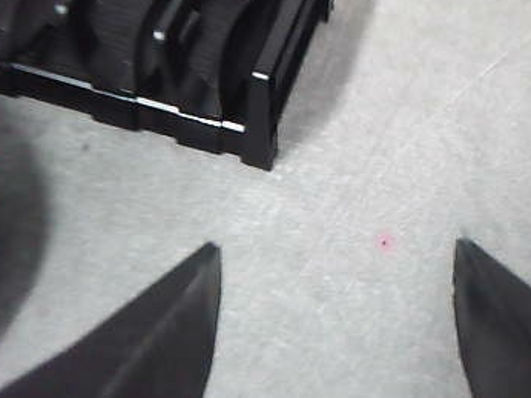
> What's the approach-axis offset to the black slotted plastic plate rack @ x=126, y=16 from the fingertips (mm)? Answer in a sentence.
Projected onto the approach axis, the distance from the fingertips to the black slotted plastic plate rack @ x=126, y=16 comes to 283 mm.
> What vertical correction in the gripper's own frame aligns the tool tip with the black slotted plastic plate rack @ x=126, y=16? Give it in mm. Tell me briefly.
Shift 28 mm down.
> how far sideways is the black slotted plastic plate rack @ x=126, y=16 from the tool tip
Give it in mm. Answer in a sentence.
With respect to the gripper tips, the lateral displacement of the black slotted plastic plate rack @ x=126, y=16 is 120 mm to the left.
